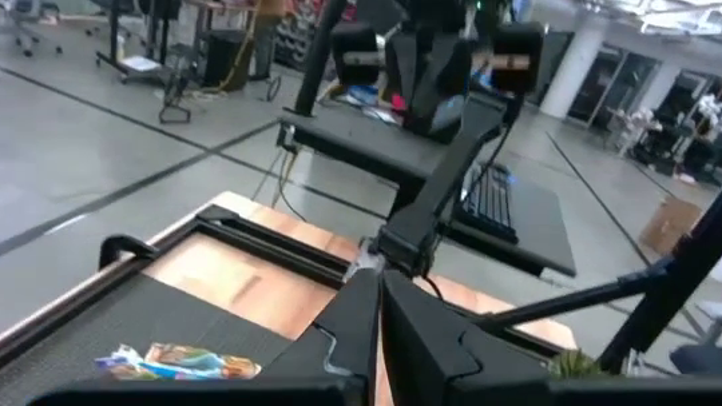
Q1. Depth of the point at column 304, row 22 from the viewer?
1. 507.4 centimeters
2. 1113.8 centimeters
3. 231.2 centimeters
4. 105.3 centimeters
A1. 1

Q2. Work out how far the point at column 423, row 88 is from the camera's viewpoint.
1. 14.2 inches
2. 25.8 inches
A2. 1

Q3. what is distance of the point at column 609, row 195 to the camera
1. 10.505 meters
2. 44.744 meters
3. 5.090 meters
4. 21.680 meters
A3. 3

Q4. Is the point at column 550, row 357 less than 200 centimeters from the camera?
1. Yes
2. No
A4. 1

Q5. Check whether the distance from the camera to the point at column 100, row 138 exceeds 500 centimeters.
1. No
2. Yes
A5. 1

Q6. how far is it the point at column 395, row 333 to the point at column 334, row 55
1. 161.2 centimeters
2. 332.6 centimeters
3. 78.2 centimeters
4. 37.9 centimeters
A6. 4

